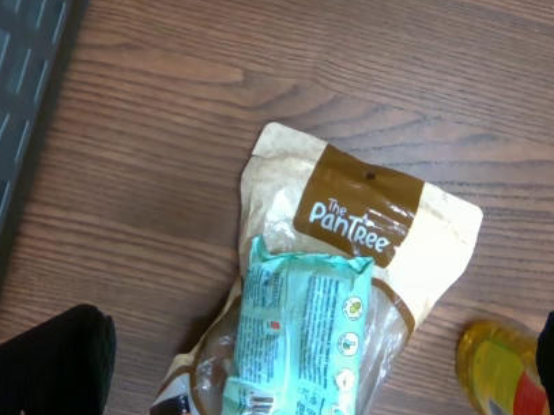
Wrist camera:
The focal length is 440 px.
(1) Does the teal packet near (294, 373) lie left or right of the jaws?
Solution: Left.
(2) alignment move for the yellow bottle? No need to be exact.
Solution: Right 4 inches, then down 6 inches.
(3) Straight-line distance, gripper fingertips to the snack bag near (334, 206)? No need to be exact.
Solution: 7 inches.
